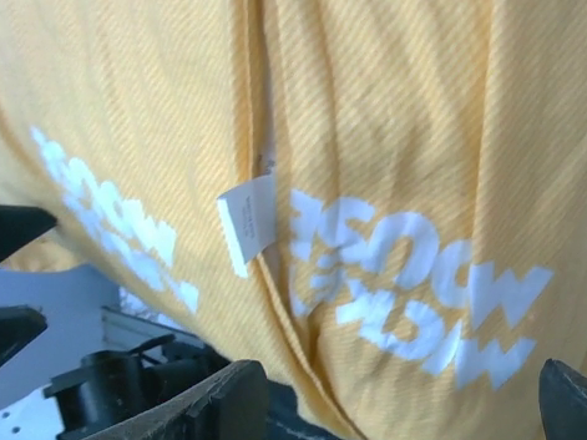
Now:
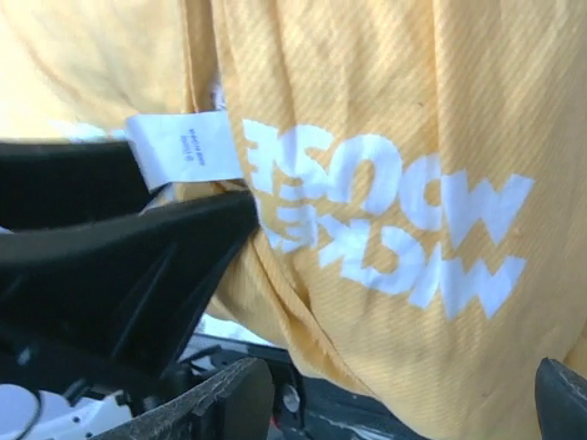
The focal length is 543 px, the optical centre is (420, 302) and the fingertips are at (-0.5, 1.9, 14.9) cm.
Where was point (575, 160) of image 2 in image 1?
out of view
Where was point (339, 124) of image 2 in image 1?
[383, 198]
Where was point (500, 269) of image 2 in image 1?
[512, 349]
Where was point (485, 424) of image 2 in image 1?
out of view
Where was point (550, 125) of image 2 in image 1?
[574, 224]
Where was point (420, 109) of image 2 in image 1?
[461, 197]
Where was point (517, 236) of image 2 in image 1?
[532, 321]
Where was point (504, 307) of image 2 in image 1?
[509, 381]
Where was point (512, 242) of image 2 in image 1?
[526, 326]
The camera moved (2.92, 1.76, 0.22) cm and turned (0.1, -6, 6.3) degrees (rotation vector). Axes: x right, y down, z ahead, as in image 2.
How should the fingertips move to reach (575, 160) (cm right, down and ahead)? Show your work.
Same point in image 1: out of view, so can't triangulate
Depth by eye ≈ 19.4 cm
Right of the camera = (x − centre x) × depth ÷ focal length = (575 − 420) × 19.4 ÷ 543 = 5.5 cm
Down from the camera = (y − centre y) × depth ÷ focal length = (160 − 302) × 19.4 ÷ 543 = -5.1 cm
From the fingertips = (right, down, depth) − fingertips = (5.5, -5.1, 19.4) − (-0.5, 1.9, 14.9) = (6.0, -7.0, 4.5) cm
Between the fingers? no
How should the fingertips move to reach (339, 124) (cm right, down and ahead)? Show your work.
Same point in image 1: (383, 198)
Lens distortion: small
Corrected for the turn = (383, 198) rotated by (-0.1, 6, -6.3) degrees = (429, 201)
Shift in x = 429 − 339 = 90 px
Pixels from centre = 429 − 420 = 9 px
Depth = (focal length × move right − pixels from centre × move ahead) ÷ shift = (543 × 2.92 − 9 × 0.22) ÷ 90 = (1585.56 − 1.98) ÷ 90 = 1583.58 ÷ 90 = 17.6 cm
Right of the camera = (x − centre x) × depth ÷ focal length = (339 − 420) × 17.6 ÷ 543 = -2.6 cm
Down from the camera = (y − centre y) × depth ÷ focal length = (124 − 302) × 17.6 ÷ 543 = -5.8 cm
From the fingertips = (right, down, depth) − fingertips = (-2.6, -5.8, 17.6) − (-0.5, 1.9, 14.9) = (-2.1, -7.7, 2.7) cm
Between the fingers? no
